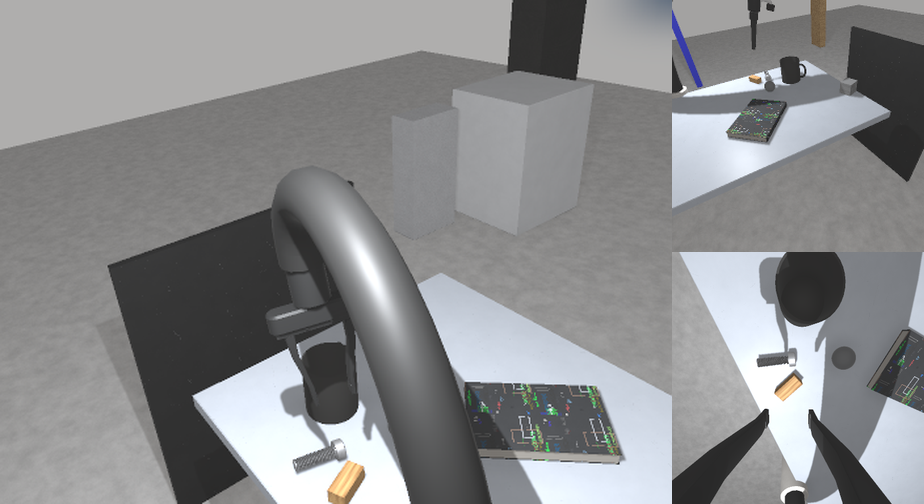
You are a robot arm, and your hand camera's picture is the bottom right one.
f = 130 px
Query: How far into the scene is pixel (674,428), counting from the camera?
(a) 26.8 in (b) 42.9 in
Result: (b) 42.9 in
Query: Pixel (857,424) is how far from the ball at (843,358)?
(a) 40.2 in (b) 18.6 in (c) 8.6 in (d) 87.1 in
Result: (c) 8.6 in
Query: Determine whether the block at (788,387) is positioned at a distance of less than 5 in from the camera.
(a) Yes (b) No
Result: (b) No
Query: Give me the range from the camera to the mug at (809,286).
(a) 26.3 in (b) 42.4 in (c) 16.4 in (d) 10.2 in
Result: (d) 10.2 in
